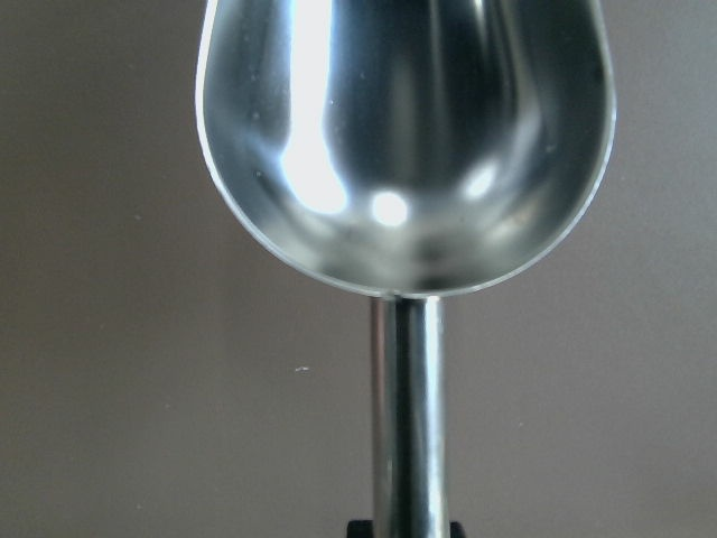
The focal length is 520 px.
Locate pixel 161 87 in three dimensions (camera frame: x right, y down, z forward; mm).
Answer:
(-77, -70, 202)

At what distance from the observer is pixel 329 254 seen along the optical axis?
0.380 ft

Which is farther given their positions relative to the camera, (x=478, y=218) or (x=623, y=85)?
(x=623, y=85)

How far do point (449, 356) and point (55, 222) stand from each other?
167 millimetres

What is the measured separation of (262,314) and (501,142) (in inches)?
4.76

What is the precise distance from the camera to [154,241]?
207mm

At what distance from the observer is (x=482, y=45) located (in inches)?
5.04

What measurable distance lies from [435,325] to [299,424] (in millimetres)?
132

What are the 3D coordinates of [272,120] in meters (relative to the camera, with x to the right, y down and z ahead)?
(-0.020, -0.034, 0.122)

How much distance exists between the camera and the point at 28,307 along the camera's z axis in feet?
0.68

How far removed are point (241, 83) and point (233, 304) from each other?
112 mm

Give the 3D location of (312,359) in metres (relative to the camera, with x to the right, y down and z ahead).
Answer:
(-0.020, 0.038, 0.212)

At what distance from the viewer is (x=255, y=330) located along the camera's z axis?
0.690 ft

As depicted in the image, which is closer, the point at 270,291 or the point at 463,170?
the point at 463,170

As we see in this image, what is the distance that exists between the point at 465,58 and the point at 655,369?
160 millimetres

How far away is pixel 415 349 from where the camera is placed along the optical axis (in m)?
0.10

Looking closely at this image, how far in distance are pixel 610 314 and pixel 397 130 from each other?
5.41 inches

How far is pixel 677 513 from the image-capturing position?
219 millimetres

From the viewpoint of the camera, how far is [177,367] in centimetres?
21.1

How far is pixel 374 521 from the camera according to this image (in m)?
0.10
